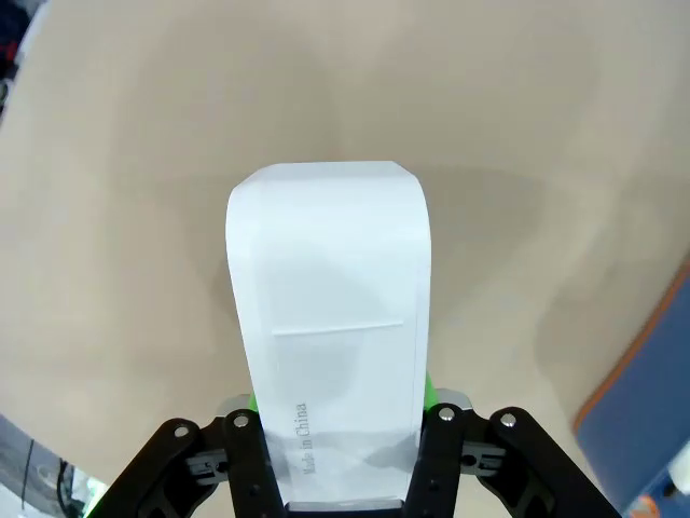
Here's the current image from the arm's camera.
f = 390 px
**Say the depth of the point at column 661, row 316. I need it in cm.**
About 21 cm from the camera.

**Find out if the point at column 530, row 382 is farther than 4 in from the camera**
yes

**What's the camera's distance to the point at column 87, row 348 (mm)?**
That's 208 mm.

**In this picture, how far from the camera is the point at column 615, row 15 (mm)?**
It's 151 mm away.

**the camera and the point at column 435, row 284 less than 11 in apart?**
yes

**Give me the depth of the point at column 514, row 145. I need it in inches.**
I'd say 7 in.

